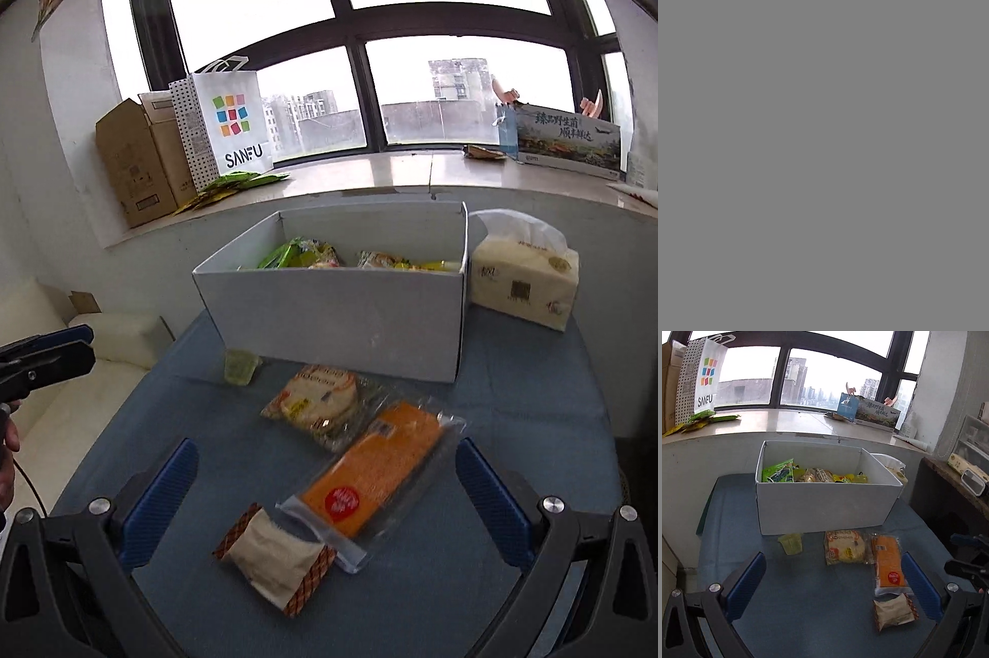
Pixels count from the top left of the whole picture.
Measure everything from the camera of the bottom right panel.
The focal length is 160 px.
<question>Please report the distance between the lens and the white box at (822, 503). (Unit: centimeters)</question>
<answer>28.8 centimeters.</answer>
<question>How far is the blue table at (811, 613) away from the spot at pixel (825, 441)? (Unit: centimeters)</question>
<answer>45.9 centimeters.</answer>
<question>What distance separates the blue table at (811, 613) from the camera? (Unit: centimeters)</question>
<answer>19.6 centimeters.</answer>
<question>the spot at pixel (883, 431) vs the spot at pixel (822, 602), which is further away</question>
<answer>The spot at pixel (883, 431).</answer>
